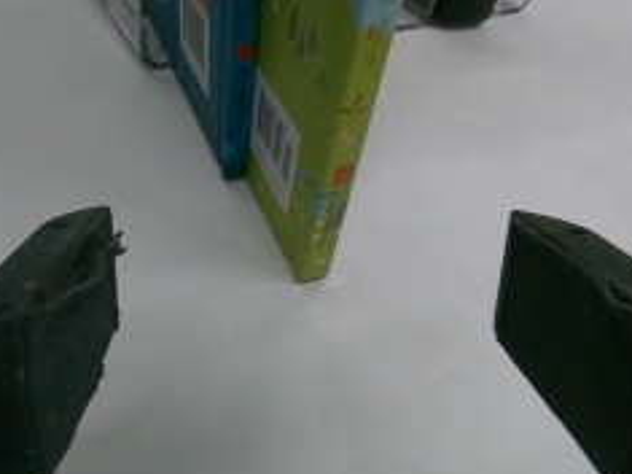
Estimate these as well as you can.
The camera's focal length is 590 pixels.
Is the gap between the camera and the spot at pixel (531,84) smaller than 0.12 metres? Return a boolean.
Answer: False
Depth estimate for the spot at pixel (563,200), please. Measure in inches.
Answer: 9 inches.
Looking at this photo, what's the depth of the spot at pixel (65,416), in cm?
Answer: 7 centimetres.
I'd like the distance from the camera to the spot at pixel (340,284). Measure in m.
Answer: 0.18 metres.
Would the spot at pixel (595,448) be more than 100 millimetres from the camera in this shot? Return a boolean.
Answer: False
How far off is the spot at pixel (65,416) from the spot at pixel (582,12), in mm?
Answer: 392 millimetres.
